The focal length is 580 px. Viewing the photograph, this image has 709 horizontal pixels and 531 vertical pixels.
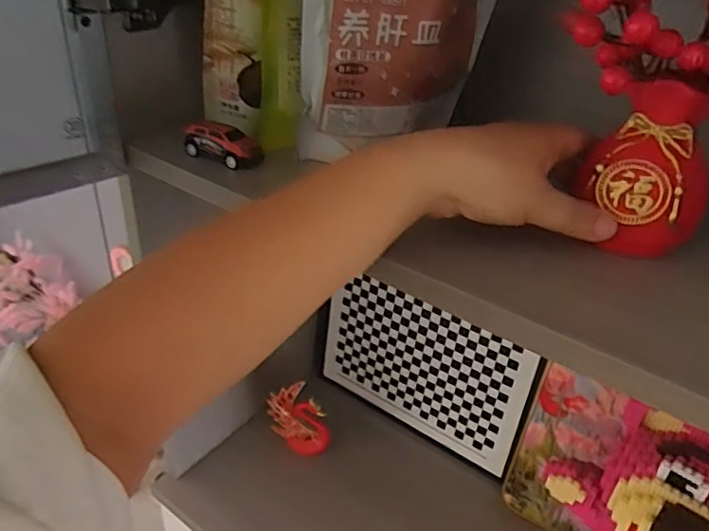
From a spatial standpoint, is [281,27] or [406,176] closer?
[406,176]

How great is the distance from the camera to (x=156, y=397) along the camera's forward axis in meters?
0.290

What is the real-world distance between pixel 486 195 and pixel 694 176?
0.125 metres

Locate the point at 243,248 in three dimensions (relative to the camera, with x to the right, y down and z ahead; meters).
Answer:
(-0.059, -0.009, 0.309)

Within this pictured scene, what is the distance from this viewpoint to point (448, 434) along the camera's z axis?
0.743m

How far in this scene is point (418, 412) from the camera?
0.760 metres

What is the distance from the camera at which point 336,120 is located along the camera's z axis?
0.445 metres

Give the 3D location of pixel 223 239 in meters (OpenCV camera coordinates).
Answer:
(-0.070, -0.014, 0.308)

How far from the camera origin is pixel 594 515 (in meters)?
0.537

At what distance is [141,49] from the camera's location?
456 millimetres

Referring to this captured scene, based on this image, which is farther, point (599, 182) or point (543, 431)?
point (543, 431)

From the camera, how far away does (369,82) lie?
1.389ft

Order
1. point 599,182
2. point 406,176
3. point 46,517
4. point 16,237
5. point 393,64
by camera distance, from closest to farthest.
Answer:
point 46,517, point 406,176, point 599,182, point 393,64, point 16,237

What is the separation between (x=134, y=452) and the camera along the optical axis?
0.295m

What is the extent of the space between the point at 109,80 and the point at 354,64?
18.6 centimetres

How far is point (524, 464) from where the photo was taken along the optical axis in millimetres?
659

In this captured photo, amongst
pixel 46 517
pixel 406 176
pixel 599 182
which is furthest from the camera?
pixel 599 182

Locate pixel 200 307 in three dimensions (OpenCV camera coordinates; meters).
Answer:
(-0.081, 0.022, 0.304)

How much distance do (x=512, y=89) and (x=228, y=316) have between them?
17.53 inches

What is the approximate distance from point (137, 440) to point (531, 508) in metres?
0.528

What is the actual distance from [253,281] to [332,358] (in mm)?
533

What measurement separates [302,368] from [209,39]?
50.2cm

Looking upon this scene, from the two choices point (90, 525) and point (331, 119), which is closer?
point (90, 525)
